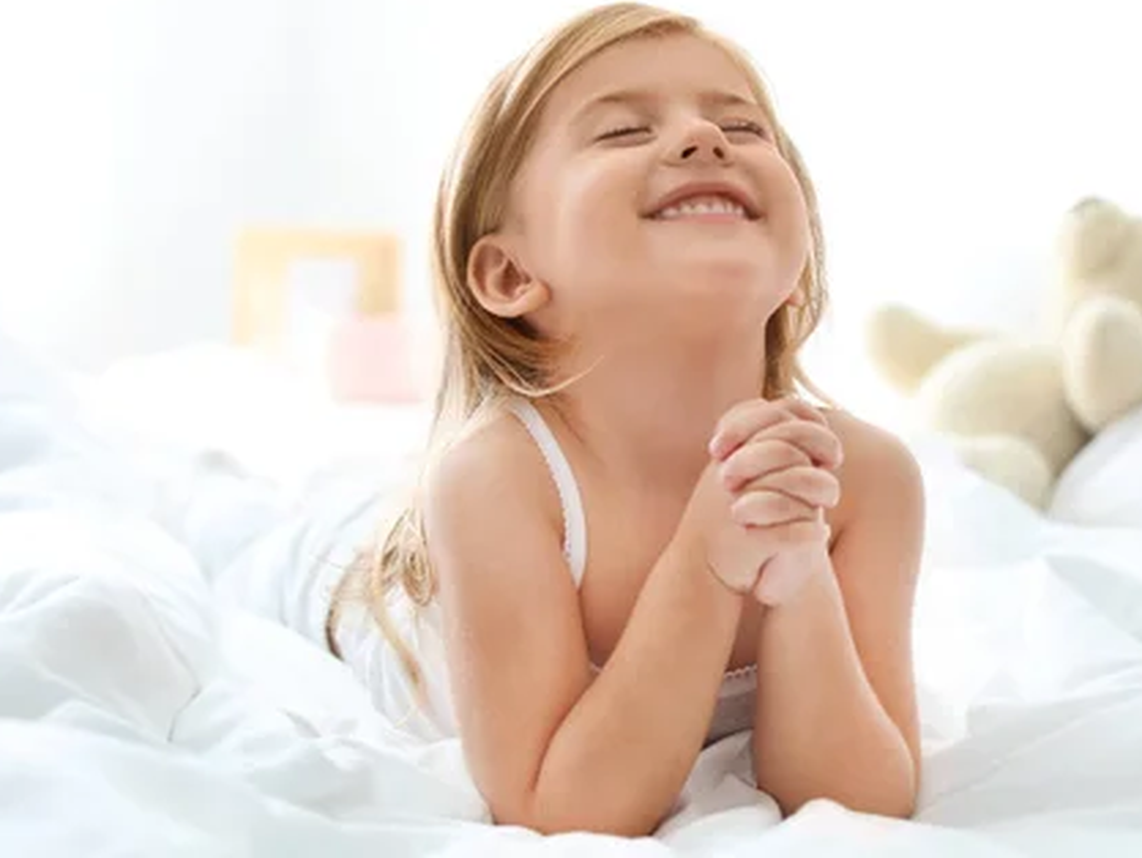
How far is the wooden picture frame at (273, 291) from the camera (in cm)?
342.2
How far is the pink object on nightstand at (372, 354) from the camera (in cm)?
287.3
